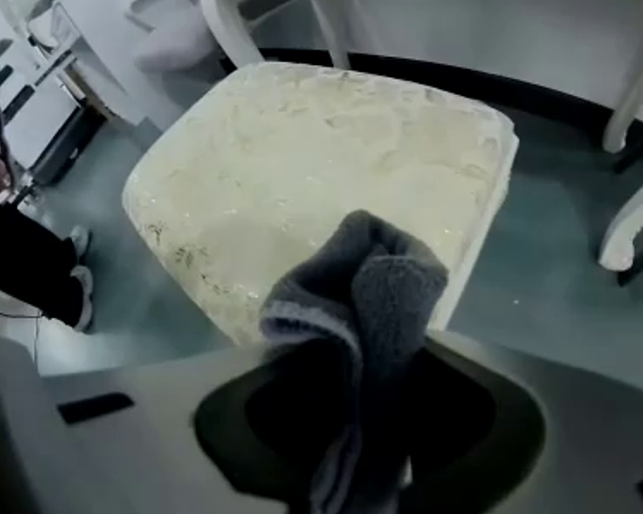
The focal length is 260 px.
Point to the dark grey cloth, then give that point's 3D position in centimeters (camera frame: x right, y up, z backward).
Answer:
(358,334), at (1.2, -2.7, -9.0)

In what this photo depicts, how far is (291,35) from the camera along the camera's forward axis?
32.09 inches

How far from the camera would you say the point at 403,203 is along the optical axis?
0.149 m

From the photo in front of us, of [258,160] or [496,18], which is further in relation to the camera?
[496,18]

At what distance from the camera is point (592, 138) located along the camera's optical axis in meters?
0.450

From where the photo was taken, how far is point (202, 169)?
0.211 meters

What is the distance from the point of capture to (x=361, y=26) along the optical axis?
0.637m

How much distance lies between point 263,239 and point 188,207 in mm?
80

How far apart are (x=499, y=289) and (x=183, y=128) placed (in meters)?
0.607

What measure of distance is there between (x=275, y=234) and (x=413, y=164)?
0.101m

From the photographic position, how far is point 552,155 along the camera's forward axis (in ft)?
1.618

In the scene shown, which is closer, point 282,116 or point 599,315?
point 282,116

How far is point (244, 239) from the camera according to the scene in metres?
0.176

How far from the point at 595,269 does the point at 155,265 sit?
1.244 m

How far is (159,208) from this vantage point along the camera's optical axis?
21.3 centimetres

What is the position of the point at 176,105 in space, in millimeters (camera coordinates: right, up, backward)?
(-661, 615, -964)

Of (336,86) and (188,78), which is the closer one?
(336,86)

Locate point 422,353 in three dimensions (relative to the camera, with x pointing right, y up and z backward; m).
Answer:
(0.034, -0.035, -0.087)
